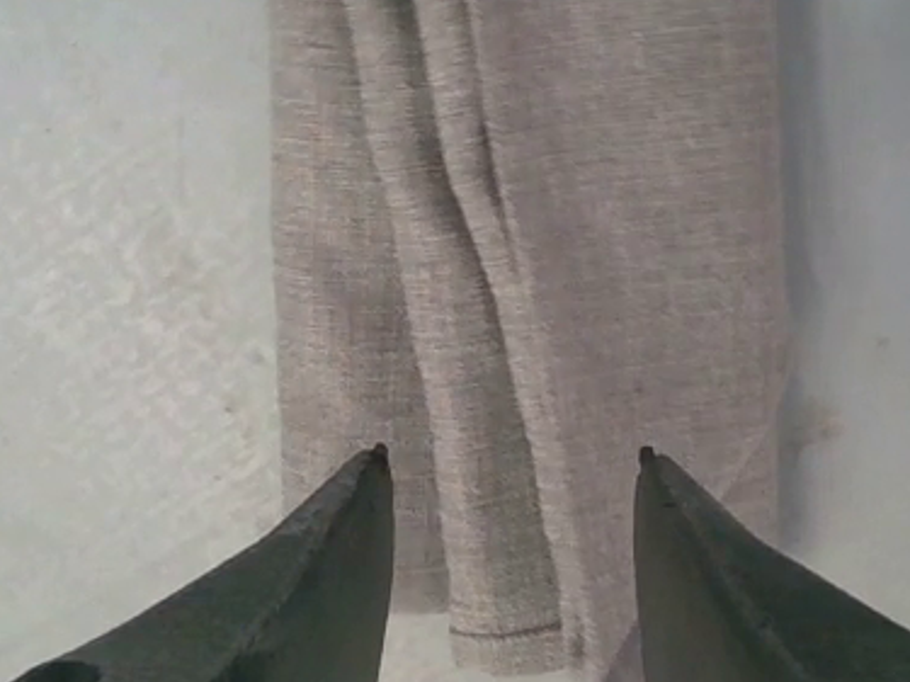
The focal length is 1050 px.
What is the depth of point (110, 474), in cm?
24.4
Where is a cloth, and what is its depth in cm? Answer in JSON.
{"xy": [522, 1], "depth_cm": 19.3}
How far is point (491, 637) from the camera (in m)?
0.224
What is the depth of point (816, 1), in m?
0.206
